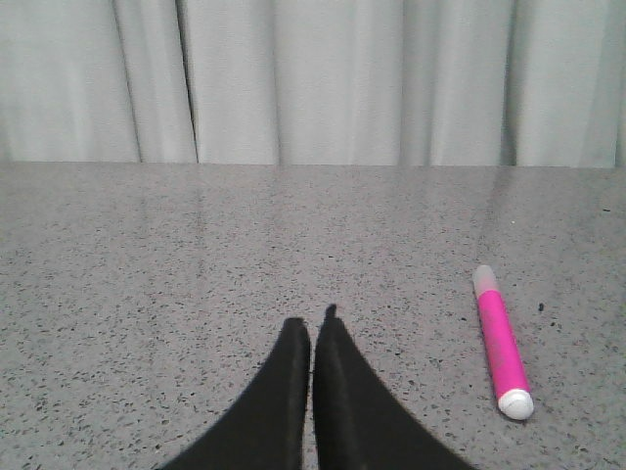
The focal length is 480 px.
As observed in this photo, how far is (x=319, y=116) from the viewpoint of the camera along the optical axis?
61.9cm

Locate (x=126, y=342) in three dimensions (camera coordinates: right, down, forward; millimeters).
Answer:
(-107, 72, 278)

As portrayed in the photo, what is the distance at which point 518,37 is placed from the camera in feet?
1.979

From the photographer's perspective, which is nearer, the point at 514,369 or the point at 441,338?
the point at 514,369

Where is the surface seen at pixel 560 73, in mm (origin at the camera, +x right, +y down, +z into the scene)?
(302, -173, 595)

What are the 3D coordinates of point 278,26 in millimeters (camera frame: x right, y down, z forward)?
(-43, -229, 590)

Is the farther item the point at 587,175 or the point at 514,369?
the point at 587,175

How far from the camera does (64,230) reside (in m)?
0.424

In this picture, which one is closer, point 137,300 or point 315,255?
point 137,300

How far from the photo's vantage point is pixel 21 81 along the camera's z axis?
572 mm

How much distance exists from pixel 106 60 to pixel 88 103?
2.21 inches

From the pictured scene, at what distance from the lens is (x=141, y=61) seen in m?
0.567

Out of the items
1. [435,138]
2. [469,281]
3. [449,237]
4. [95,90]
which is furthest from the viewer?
[435,138]

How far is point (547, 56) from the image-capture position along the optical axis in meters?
0.591

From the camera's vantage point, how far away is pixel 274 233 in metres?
0.421

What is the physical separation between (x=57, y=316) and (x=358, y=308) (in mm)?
188

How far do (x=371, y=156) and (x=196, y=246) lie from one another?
30.0 cm

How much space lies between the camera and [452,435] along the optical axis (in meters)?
0.217

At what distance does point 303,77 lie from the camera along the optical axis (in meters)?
0.606

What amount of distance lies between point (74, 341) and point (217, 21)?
0.398 meters

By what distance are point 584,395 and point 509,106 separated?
0.473 metres

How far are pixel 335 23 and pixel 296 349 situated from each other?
540 mm

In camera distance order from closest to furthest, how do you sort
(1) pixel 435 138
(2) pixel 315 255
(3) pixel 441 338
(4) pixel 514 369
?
(4) pixel 514 369 < (3) pixel 441 338 < (2) pixel 315 255 < (1) pixel 435 138
